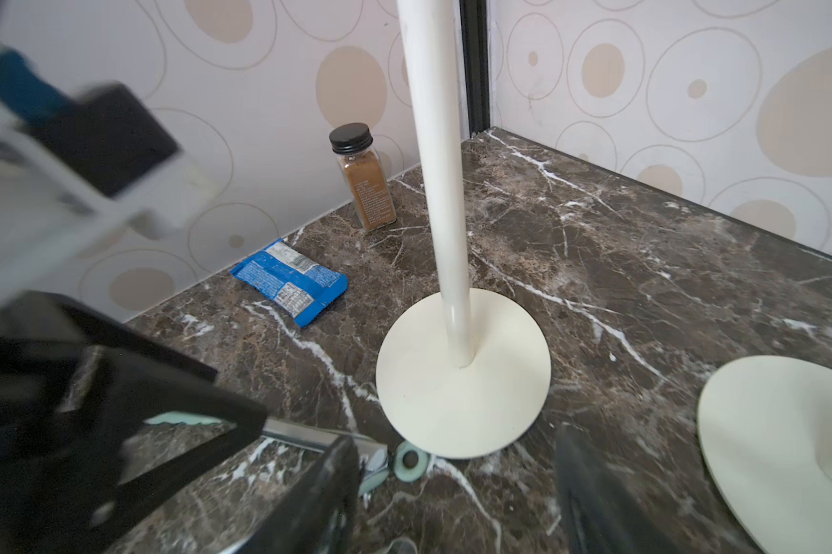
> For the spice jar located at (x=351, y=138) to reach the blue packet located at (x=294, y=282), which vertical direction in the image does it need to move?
down
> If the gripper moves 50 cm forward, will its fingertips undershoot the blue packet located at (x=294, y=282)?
no
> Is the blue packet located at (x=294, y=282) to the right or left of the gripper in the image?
left
